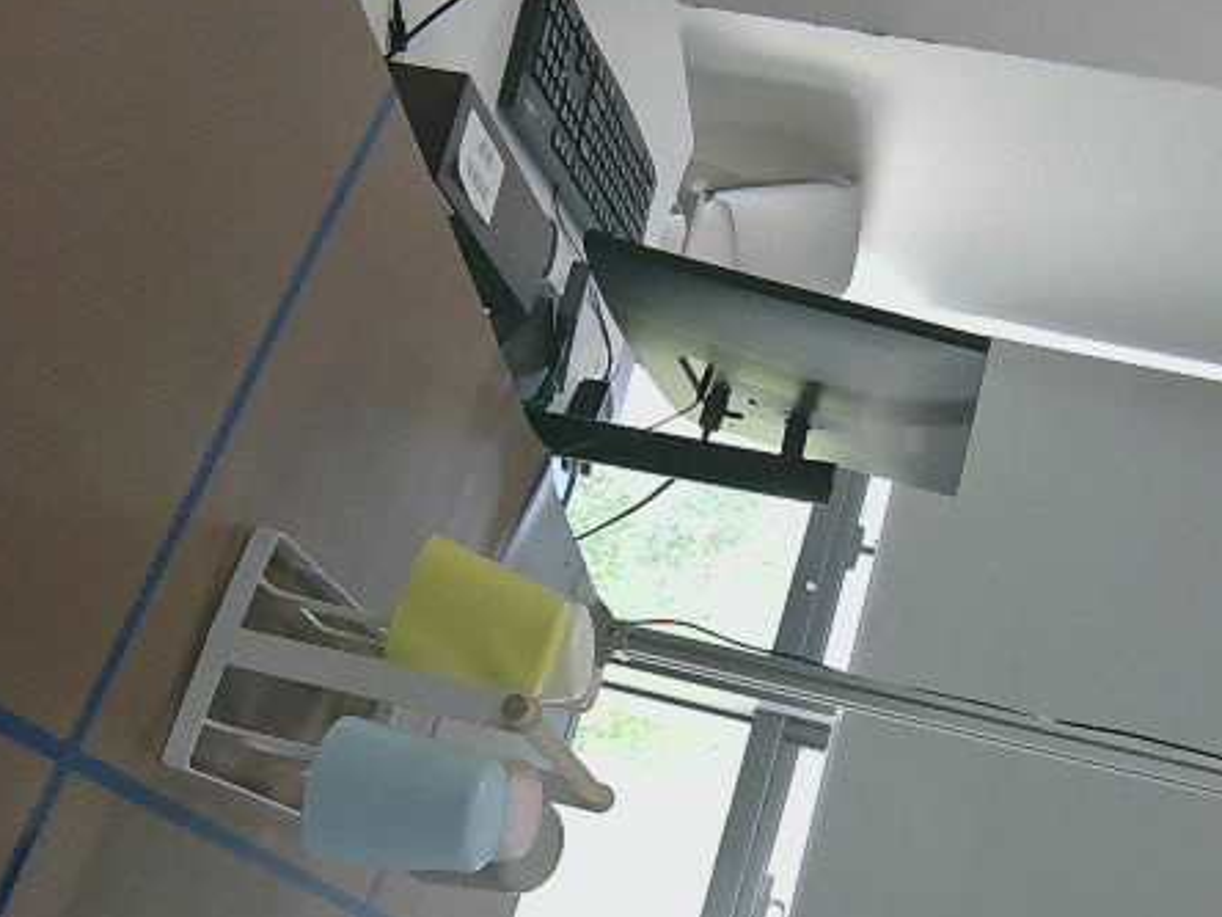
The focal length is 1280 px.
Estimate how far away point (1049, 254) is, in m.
2.58
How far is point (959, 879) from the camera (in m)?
2.54
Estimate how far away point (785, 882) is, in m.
2.68
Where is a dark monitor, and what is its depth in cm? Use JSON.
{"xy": [857, 386], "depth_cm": 108.0}
